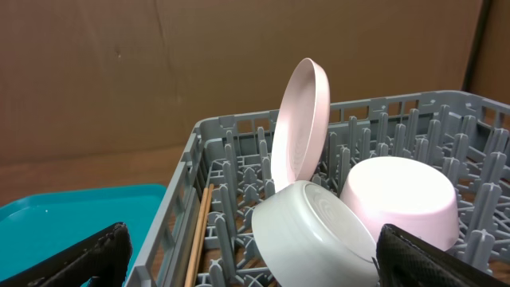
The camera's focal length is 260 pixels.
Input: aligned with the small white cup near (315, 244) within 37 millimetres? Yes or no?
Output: No
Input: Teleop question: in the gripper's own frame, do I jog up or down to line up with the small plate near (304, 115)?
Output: down
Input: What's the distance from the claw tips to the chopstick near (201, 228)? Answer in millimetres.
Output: 255
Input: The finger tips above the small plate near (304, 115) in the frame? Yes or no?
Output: No
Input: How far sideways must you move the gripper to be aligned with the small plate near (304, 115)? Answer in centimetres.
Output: right: 6.9
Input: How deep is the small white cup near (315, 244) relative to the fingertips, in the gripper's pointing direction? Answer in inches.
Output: 2.3
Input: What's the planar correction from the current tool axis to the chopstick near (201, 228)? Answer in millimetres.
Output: left: 67 / down: 165
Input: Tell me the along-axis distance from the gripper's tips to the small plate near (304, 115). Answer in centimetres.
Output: 27.1
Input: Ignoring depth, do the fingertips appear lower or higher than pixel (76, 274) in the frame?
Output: Higher
